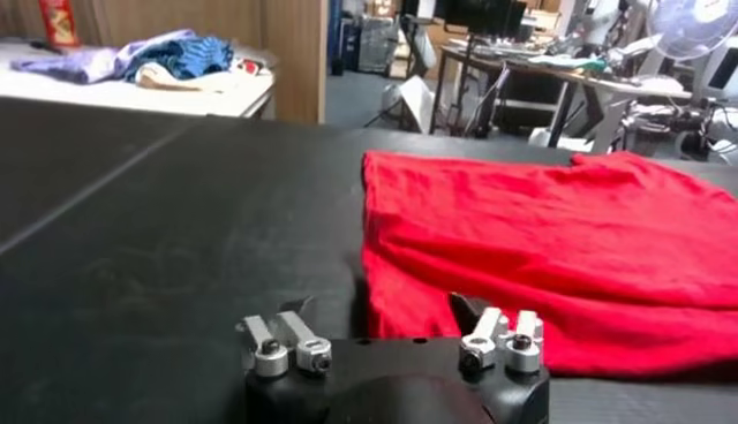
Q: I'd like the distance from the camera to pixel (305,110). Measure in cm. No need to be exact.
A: Roughly 105 cm.
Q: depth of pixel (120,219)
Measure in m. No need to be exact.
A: Roughly 0.31 m.
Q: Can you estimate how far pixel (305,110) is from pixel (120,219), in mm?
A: Approximately 800 mm.
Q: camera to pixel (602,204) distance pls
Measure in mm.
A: Roughly 429 mm from the viewpoint.
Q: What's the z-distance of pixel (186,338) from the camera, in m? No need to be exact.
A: Approximately 0.21 m.
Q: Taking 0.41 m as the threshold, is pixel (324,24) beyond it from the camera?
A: Yes
